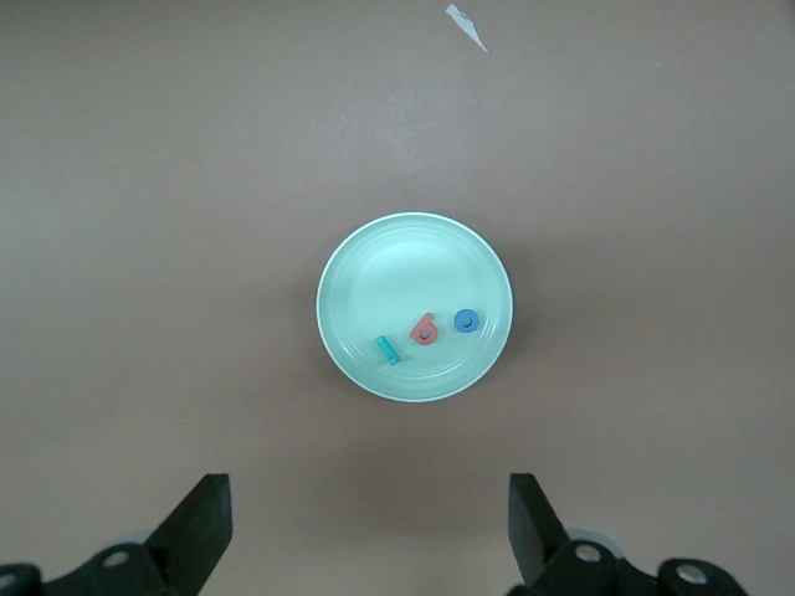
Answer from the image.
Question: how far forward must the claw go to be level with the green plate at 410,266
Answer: 34.2 centimetres

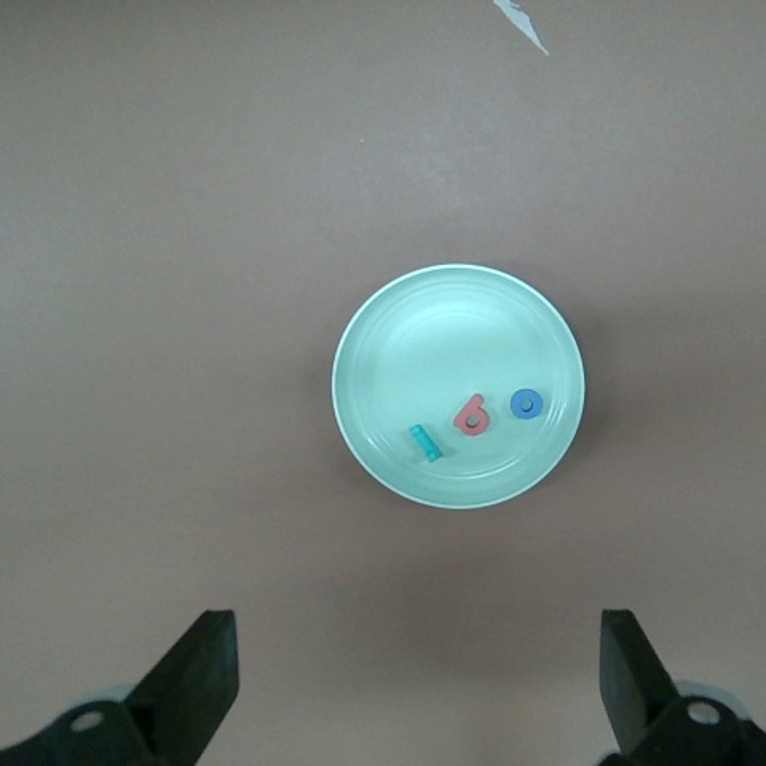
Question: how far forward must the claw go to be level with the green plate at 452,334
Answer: 34.1 centimetres

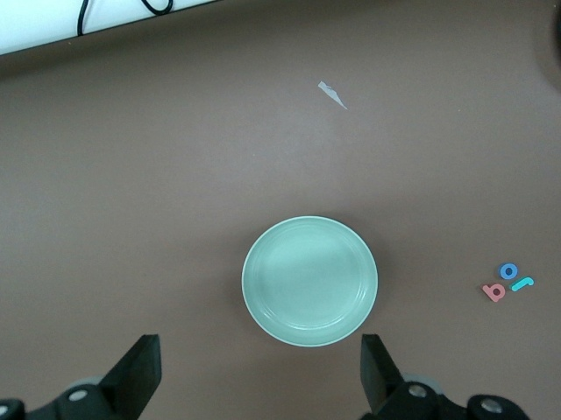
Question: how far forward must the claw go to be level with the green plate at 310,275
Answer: 34.8 centimetres

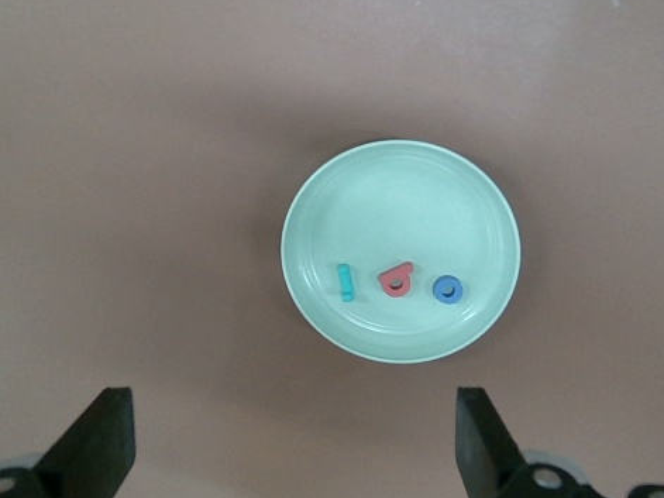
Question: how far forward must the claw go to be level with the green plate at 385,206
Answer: 30.8 centimetres

